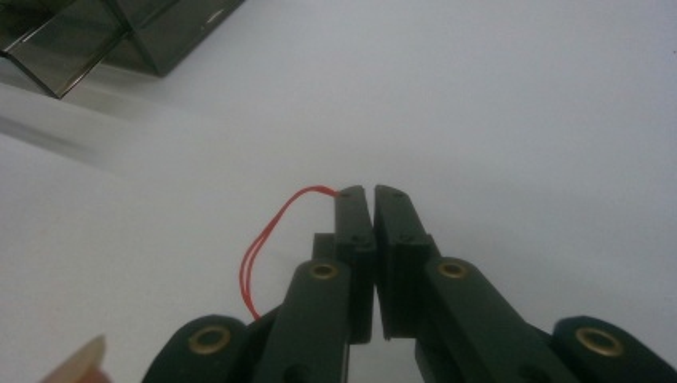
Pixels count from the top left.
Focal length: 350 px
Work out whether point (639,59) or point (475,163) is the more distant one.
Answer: point (639,59)
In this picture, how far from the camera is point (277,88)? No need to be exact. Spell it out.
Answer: two hundred thirty-nine millimetres
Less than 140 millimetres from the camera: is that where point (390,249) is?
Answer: yes
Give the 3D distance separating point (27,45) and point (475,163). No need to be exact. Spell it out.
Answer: two hundred forty-four millimetres
